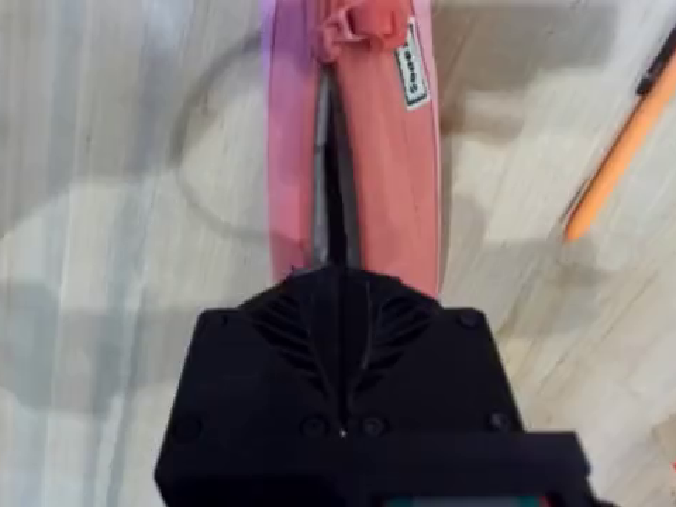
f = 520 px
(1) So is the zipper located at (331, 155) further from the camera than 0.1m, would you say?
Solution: Yes
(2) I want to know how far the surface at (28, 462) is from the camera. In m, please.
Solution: Approximately 0.442m
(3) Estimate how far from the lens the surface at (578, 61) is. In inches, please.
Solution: Approximately 10.0in
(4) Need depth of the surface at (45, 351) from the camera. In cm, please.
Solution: Approximately 38.2cm
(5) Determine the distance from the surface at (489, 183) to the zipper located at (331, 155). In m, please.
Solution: Approximately 0.117m
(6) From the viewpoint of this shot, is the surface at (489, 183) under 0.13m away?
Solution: No
